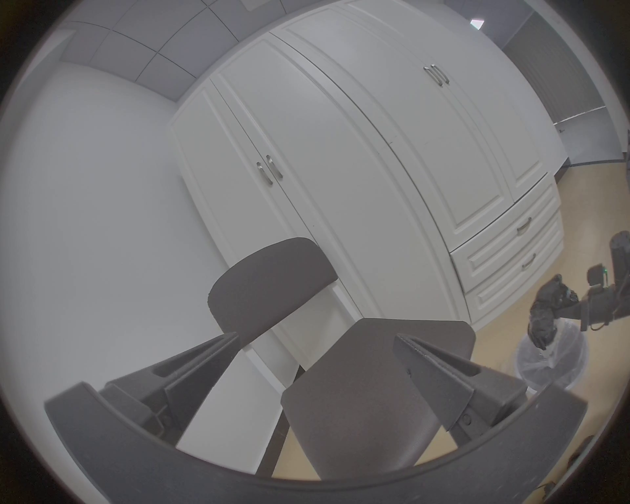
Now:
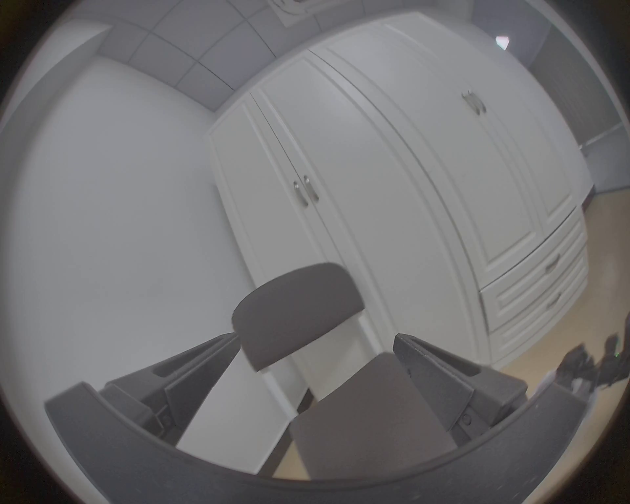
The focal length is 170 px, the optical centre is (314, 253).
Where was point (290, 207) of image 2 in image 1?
[257, 188]
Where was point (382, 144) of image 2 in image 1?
[342, 118]
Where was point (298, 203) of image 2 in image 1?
[263, 183]
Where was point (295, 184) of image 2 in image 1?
[259, 165]
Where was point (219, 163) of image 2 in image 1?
[183, 153]
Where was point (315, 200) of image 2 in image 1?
[279, 178]
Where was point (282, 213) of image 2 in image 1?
[248, 194]
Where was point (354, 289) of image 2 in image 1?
[325, 260]
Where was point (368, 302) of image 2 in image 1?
[340, 272]
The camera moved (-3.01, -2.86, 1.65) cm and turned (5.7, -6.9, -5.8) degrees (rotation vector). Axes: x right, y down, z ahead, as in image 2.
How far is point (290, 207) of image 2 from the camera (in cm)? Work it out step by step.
In image 1: (257, 188)
Lens distortion: small
With the camera's turn undone = (257, 188) rotated by (-5.7, 6.9, 5.8) degrees = (286, 204)
Parallax in x = 286 - 290 = -4 px, too small to triangulate
Depth ≈ 64.3 cm
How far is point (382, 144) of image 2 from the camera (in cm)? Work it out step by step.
In image 1: (342, 118)
Lens distortion: too large to triangulate
Depth ≈ 51.4 cm
